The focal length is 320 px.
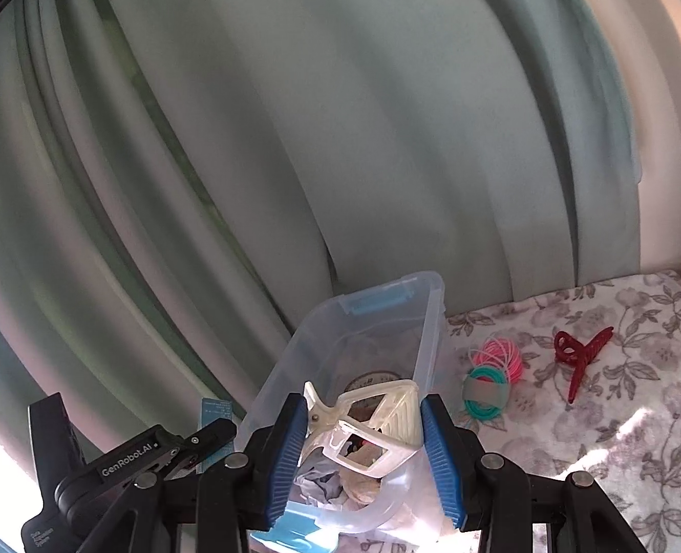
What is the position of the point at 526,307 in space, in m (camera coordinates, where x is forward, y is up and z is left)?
(0.437, -0.043, -0.295)

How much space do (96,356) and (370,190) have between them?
1.356ft

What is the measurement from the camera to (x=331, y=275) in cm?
54.9

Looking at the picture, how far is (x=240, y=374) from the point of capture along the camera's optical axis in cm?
42.5

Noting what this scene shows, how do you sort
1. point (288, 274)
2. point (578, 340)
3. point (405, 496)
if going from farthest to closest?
1. point (288, 274)
2. point (578, 340)
3. point (405, 496)

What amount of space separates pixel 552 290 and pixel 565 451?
269mm

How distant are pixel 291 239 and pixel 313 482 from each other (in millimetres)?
351

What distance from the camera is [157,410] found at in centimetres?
33.2

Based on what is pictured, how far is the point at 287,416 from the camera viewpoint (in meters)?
0.10

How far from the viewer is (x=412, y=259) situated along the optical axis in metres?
0.47

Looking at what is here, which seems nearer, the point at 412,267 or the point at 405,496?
the point at 405,496

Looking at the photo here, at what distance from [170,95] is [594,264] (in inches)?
27.70

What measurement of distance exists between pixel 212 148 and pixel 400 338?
0.41 meters

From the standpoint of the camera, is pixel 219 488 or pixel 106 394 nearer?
pixel 219 488

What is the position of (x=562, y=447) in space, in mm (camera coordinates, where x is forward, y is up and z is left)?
(237, -176, -239)

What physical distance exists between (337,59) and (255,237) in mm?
295

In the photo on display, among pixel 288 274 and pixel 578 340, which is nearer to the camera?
pixel 578 340

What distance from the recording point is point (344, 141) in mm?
379

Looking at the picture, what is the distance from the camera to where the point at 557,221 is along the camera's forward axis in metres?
0.34

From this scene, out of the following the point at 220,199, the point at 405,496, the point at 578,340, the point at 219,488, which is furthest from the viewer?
the point at 220,199

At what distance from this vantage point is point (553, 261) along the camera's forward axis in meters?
0.39

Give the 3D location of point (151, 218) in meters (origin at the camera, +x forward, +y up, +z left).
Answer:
(0.403, 0.094, 0.281)

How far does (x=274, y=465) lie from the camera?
0.07 metres
